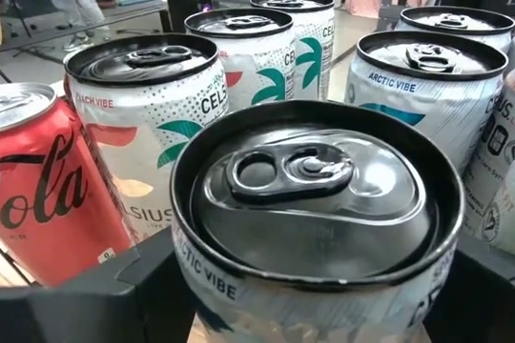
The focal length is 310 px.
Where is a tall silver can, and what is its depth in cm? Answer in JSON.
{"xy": [425, 77], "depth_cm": 10.1}
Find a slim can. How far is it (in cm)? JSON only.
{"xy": [252, 32], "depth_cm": 13.7}
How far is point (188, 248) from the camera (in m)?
0.060
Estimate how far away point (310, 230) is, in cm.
6.3
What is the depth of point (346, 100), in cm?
13.0
